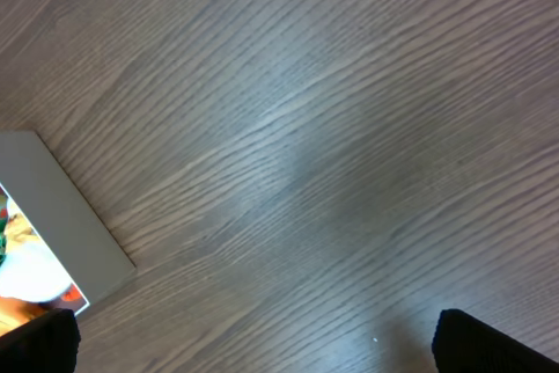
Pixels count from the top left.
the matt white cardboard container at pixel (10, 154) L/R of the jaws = left
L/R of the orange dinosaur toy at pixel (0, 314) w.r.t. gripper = left
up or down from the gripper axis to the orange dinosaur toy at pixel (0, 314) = down
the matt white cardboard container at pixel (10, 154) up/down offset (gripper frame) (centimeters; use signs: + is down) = 4
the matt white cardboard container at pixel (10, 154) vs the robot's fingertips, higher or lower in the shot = higher
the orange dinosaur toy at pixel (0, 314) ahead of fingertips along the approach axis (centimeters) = 23
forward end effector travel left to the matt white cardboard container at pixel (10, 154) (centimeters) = 27
